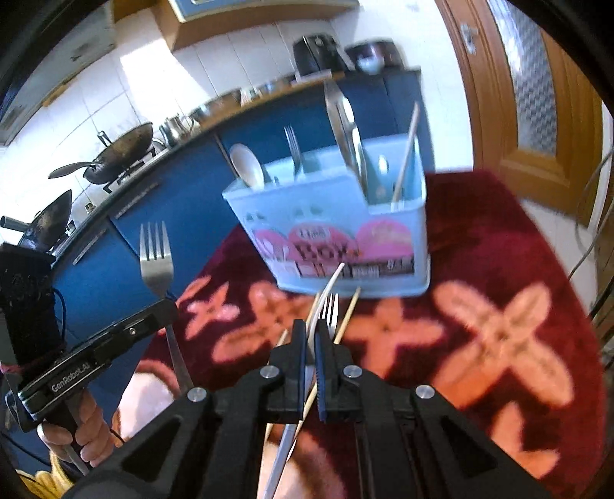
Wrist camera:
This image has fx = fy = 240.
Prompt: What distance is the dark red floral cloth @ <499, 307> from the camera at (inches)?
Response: 6.7 in

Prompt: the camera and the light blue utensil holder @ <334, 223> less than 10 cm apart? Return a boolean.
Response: False

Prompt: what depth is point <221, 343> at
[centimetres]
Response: 25.7 cm

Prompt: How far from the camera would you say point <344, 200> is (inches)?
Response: 6.9 in

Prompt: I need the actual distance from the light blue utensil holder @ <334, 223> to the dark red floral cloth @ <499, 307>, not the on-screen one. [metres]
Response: 0.181 m

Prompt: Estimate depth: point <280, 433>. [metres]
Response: 0.159 m

